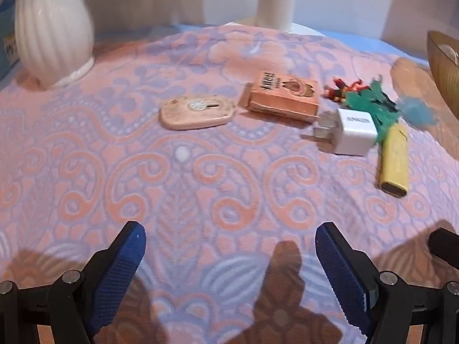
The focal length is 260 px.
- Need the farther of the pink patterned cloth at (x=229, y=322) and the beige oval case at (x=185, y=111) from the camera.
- It's the beige oval case.
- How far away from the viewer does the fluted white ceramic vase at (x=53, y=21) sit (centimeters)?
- It's 17.7 centimeters away.
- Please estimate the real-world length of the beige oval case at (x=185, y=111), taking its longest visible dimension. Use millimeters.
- About 57 millimeters, I think.
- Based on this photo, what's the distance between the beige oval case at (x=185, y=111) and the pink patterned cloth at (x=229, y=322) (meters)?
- Around 0.145 meters, point to point.
